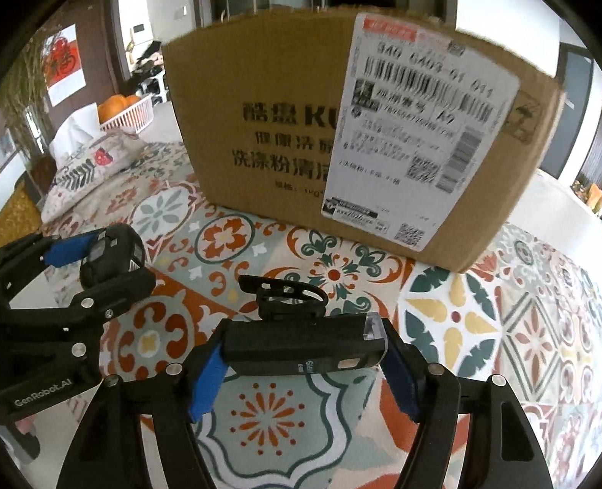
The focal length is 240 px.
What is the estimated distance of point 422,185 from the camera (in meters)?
0.116

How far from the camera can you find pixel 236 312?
0.471 feet

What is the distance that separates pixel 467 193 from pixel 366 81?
8.0 cm

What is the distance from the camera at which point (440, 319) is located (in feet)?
0.436

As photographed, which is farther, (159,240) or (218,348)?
(159,240)

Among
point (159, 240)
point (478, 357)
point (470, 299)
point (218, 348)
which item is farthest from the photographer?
point (159, 240)

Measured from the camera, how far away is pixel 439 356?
0.117 m

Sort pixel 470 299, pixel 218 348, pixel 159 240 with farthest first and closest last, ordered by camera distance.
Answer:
pixel 159 240 → pixel 470 299 → pixel 218 348

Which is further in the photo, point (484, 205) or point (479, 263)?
point (479, 263)

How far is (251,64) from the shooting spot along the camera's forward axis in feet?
0.319

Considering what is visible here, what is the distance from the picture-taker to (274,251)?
174 mm

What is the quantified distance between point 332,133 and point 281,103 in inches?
1.27

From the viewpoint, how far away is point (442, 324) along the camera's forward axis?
131mm

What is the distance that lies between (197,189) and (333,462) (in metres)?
0.263

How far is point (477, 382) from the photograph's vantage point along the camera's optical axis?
0.188 feet

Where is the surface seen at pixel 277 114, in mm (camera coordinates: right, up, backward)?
(-13, 73, -118)

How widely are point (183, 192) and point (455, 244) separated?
260 mm

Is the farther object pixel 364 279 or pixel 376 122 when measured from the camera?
pixel 364 279

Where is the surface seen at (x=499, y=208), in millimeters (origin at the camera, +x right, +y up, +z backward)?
(114, 24, -99)

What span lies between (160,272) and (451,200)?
0.695 feet

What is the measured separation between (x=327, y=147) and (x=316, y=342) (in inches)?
3.95

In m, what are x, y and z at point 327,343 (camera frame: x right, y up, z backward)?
(0.011, -0.041, -0.091)

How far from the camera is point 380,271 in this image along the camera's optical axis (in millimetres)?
160
